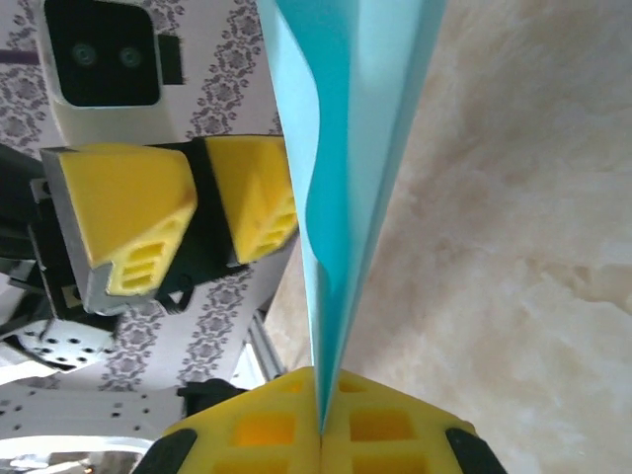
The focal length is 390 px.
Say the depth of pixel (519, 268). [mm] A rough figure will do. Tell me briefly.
Pixel (519, 268) has a depth from the camera of 285 mm.
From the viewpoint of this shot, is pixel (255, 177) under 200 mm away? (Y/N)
Y
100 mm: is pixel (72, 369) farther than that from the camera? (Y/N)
Y
